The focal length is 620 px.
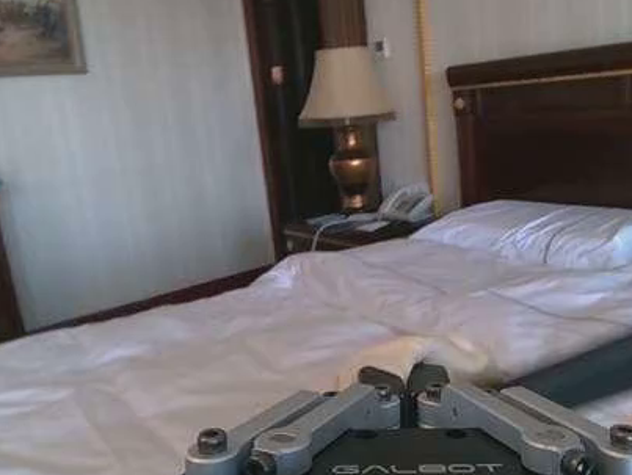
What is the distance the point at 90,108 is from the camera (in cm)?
342.8

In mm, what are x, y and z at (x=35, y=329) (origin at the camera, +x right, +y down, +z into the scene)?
(-1483, 492, 3399)

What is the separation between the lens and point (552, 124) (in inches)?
82.30

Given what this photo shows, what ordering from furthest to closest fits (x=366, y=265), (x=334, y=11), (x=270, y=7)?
(x=270, y=7) > (x=334, y=11) > (x=366, y=265)

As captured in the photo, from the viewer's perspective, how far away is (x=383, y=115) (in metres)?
2.69

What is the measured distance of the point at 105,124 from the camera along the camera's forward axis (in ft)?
11.43

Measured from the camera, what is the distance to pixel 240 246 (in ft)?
13.16

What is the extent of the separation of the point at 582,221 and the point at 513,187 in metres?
0.50

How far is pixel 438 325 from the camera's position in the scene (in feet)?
4.14

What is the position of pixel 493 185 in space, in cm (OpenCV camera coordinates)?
(69.7, -20.3, 237.7)

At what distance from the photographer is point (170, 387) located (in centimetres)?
120.7

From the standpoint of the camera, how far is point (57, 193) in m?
3.39

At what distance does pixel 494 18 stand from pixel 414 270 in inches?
46.91

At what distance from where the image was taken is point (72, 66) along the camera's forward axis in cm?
334.9

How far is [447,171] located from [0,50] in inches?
89.82

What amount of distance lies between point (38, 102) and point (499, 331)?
9.547ft

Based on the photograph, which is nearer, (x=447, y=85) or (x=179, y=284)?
(x=447, y=85)

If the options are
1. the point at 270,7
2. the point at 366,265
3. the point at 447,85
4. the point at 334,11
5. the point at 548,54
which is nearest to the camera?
the point at 366,265

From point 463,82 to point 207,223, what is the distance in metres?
2.01

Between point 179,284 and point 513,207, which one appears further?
point 179,284

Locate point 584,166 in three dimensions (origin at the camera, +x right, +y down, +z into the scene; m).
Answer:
(0.911, -0.240, 2.026)

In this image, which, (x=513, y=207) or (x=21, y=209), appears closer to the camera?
(x=513, y=207)

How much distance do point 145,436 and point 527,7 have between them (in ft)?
6.23
